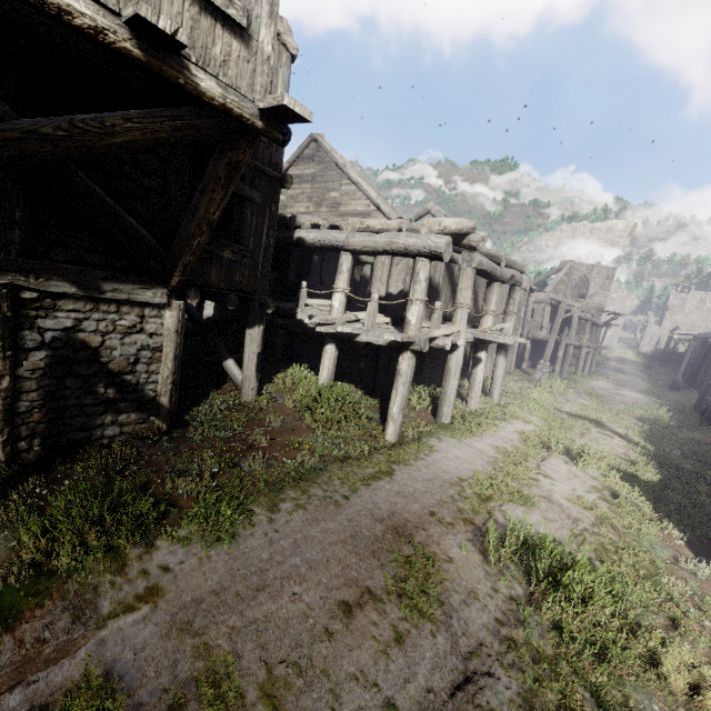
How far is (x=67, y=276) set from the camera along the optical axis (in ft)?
17.4

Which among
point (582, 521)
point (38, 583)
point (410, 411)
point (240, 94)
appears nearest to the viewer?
point (38, 583)

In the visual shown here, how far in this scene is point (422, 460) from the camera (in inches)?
289

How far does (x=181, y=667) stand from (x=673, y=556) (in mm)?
7815

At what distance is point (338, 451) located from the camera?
746 centimetres

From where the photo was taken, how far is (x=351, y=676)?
3.28 meters

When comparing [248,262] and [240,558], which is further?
[248,262]

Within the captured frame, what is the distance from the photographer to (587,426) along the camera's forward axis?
12.6 m

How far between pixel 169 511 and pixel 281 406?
4.43 meters

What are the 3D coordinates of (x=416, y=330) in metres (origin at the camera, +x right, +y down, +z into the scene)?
(1.41, -0.58, 8.27)

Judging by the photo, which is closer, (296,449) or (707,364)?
(296,449)

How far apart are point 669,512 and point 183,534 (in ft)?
30.7

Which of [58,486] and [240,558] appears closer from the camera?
[240,558]

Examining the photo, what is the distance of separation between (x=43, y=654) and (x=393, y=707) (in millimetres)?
3026

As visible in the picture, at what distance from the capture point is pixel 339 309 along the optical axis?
9.70m

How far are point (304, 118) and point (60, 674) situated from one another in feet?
20.2

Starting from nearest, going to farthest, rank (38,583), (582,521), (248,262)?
(38,583)
(582,521)
(248,262)

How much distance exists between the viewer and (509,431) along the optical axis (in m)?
10.2

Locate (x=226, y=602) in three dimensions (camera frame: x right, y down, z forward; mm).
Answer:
(-1355, 2587, 3721)

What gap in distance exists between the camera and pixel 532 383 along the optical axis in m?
19.6

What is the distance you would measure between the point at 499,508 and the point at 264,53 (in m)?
7.76

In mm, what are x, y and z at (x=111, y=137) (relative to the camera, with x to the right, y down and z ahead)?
(-2843, -2545, 4145)

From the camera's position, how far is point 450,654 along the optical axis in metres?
3.61
